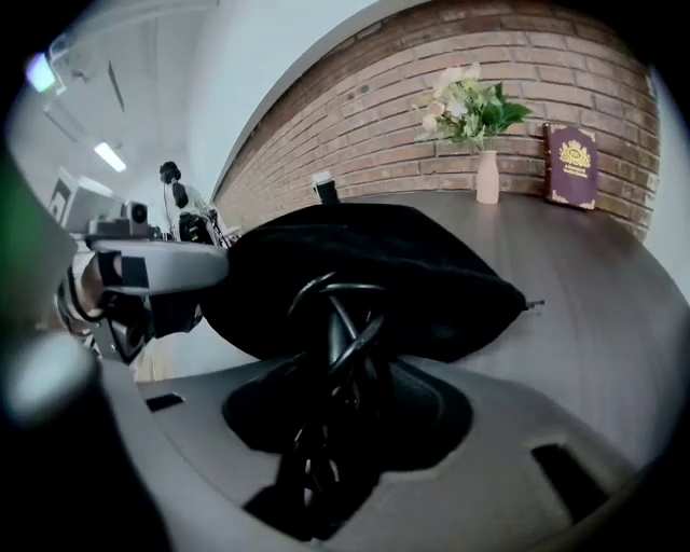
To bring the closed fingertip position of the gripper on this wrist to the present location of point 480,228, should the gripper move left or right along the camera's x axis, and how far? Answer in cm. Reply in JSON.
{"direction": "right", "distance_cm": 24.7}

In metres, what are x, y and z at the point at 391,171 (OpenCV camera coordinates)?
(0.186, -0.407, 0.591)

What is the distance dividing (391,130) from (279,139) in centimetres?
78.1

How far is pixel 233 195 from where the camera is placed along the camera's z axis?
6.461ft

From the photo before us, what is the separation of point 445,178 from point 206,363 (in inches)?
30.08

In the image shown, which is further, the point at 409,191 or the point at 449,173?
the point at 409,191

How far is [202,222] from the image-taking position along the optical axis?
1031mm

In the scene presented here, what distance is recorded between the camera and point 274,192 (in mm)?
1228

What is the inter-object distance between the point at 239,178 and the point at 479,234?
219.8 centimetres

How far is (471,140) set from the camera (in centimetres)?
25.4

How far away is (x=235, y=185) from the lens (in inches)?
67.69

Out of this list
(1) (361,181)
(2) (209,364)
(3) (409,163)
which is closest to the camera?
(2) (209,364)

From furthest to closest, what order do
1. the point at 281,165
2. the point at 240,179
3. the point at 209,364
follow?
the point at 240,179 > the point at 281,165 > the point at 209,364

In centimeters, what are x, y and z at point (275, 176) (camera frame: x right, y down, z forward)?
(-54.9, -74.2, 110.0)

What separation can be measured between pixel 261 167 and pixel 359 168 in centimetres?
99.9

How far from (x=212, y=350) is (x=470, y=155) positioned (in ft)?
2.56

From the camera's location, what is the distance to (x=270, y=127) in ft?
2.71

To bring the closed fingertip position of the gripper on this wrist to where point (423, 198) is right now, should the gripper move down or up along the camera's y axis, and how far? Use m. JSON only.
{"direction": "up", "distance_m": 0.288}

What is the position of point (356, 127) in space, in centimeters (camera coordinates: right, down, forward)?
(4.3, -61.2, 55.8)

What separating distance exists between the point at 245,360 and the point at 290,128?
44.79 inches

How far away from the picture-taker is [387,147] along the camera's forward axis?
0.54 m

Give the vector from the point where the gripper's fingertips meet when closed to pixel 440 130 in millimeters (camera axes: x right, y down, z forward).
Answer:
(222, -375, 164)

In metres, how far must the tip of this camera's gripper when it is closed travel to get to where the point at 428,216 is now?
0.35

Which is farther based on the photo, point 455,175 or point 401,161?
point 401,161

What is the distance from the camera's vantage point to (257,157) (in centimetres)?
111.1

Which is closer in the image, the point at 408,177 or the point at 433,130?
the point at 433,130

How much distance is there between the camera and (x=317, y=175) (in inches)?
24.62
